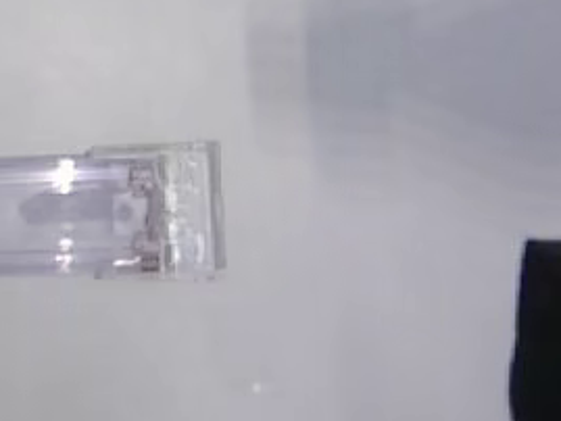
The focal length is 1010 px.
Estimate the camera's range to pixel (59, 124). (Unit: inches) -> around 11.5 inches
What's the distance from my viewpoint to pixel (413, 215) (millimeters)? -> around 295 millimeters
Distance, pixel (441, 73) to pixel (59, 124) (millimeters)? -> around 110 millimeters
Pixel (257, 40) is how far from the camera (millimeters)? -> around 282 millimeters
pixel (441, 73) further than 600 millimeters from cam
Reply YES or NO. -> NO
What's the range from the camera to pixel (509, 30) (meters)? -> around 0.279 meters
